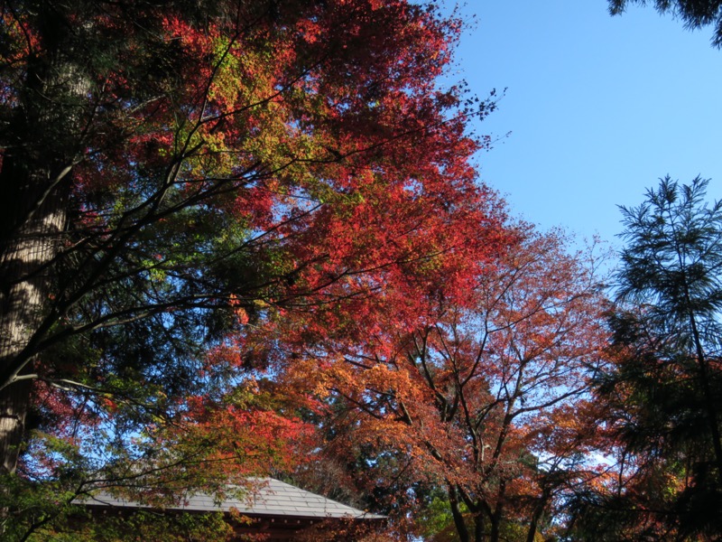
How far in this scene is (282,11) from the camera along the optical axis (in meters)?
4.98

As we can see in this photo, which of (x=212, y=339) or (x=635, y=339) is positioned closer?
(x=635, y=339)

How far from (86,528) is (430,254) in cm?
425

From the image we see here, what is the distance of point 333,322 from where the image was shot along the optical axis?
614 centimetres

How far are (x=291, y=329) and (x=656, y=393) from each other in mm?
4600

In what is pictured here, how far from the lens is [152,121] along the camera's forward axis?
6070mm

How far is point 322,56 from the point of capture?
16.6 feet

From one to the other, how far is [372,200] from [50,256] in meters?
3.32

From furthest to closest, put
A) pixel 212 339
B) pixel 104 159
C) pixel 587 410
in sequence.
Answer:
pixel 587 410 → pixel 212 339 → pixel 104 159

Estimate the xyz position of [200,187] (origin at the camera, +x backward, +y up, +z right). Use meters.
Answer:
(-5.36, 0.77, -1.48)

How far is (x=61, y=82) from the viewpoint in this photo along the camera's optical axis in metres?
5.38

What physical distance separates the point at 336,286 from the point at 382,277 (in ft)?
2.14

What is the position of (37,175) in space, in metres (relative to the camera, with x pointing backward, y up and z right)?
(-5.47, 0.90, -3.05)

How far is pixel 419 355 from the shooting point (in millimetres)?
13648

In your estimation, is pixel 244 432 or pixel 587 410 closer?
pixel 244 432

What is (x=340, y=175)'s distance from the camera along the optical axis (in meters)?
5.70

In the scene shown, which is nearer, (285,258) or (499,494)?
(285,258)

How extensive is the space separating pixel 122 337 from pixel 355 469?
12.9m

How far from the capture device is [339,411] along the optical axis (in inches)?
572

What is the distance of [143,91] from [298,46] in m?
1.88

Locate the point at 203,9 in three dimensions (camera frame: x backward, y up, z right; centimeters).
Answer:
(-517, 233, -141)

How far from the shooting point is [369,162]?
5.49 metres

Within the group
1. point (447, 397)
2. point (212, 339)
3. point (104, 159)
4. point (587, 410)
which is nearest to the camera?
point (104, 159)
